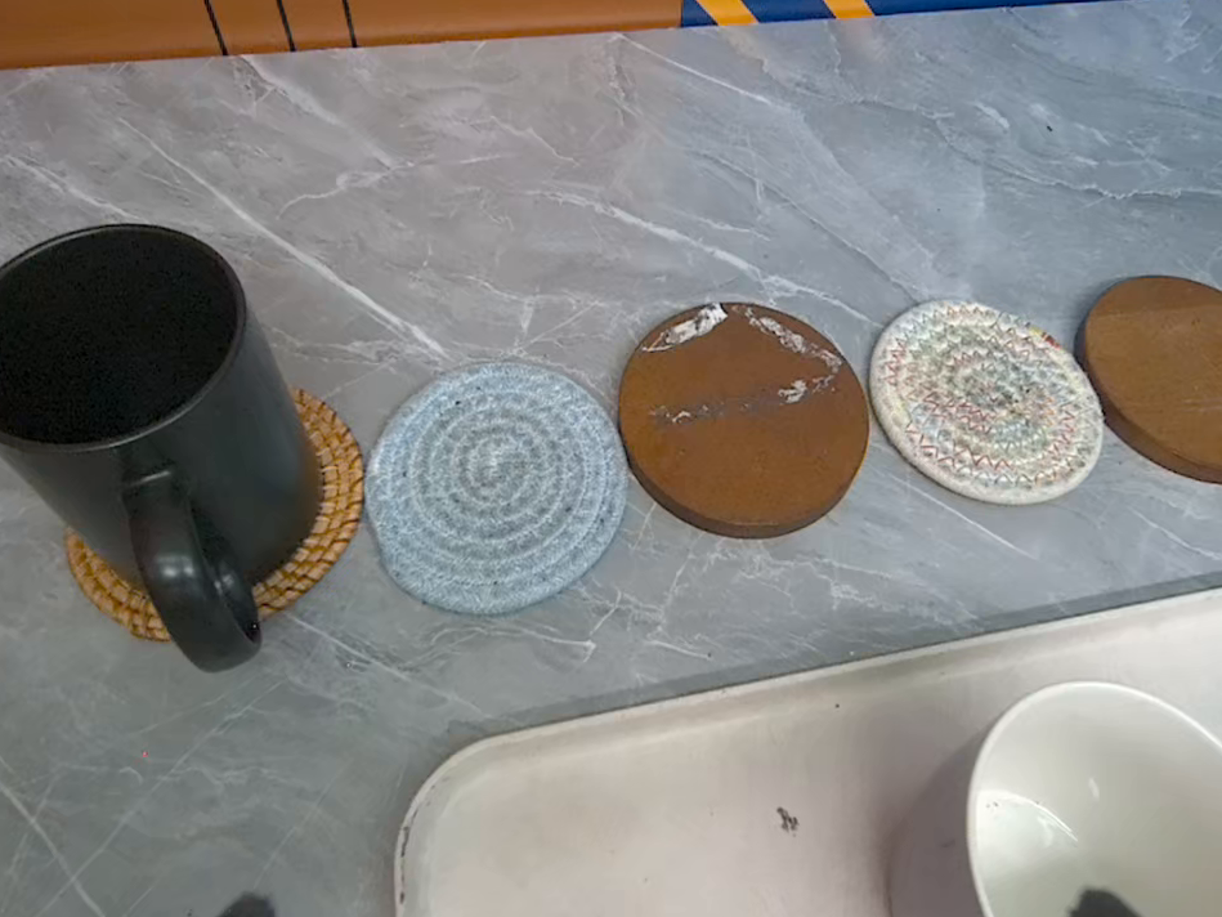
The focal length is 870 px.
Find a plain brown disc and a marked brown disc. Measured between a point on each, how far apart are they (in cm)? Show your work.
Plain brown disc: pixel (1195, 375), depth ≈ 40.6 cm
Marked brown disc: pixel (741, 417), depth ≈ 37.1 cm
Difference in the image plane ≈ 21.7 cm
Depth difference = 40.6 - 37.1 = 3.5 cm
Total distance = √(difference in the image plane² + depth difference²) = √(21.7² + 3.5²) = 22.0 cm
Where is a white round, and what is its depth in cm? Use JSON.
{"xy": [983, 401], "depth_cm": 39.3}
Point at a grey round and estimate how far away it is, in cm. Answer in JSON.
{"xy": [495, 488], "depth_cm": 34.9}
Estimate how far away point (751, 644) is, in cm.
33.1
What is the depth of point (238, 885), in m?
0.28
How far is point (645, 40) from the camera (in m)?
0.52
